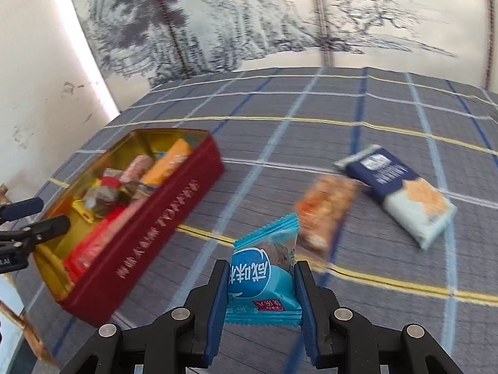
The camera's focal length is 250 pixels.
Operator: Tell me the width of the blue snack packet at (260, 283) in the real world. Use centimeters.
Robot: Roughly 2.8 centimeters
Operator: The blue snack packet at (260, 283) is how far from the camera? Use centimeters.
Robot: Roughly 10.1 centimeters
